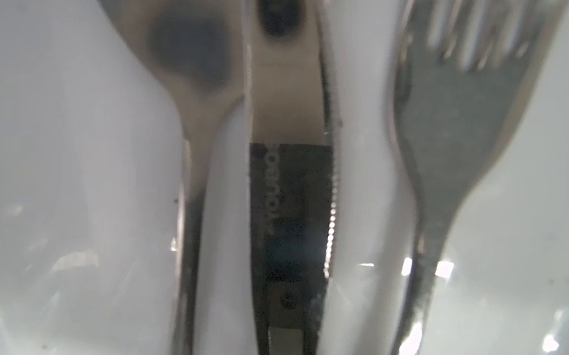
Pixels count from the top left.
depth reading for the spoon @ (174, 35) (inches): 2.2
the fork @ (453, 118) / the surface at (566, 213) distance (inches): 1.2
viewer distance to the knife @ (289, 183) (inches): 2.4
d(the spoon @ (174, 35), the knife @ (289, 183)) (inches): 1.1
